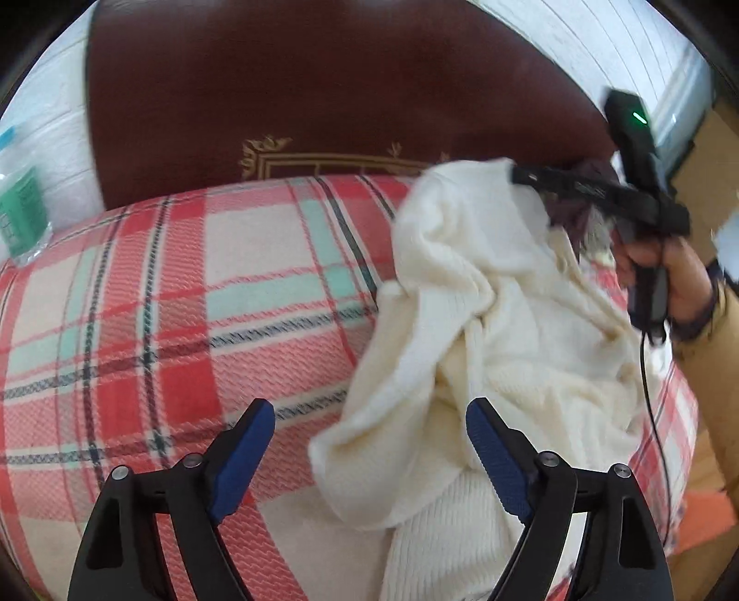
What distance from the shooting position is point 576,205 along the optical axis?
319 millimetres

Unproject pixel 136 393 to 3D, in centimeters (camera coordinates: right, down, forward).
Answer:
(-13.6, 4.4, 12.0)

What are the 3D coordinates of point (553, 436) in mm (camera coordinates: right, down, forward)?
(125, 81, 152)

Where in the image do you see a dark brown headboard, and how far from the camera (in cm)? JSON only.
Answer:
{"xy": [324, 93], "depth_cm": 21.4}

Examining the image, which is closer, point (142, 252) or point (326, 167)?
point (142, 252)

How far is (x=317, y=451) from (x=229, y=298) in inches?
4.38

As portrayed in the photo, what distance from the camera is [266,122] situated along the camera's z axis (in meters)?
0.22

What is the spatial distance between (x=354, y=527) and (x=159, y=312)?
0.17m

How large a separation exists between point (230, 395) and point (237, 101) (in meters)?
0.26

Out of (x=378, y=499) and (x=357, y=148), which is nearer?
(x=378, y=499)

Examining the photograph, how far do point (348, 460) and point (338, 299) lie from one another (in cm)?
10.5

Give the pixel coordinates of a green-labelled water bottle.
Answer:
[19, 213]

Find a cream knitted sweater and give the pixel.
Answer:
(499, 315)

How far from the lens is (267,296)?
177 millimetres

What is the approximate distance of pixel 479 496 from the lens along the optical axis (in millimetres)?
129

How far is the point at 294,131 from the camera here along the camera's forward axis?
0.786ft

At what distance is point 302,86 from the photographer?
0.655 feet

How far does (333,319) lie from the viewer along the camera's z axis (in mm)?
181

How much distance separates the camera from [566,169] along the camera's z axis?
39.5 centimetres

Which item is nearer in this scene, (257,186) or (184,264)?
(184,264)
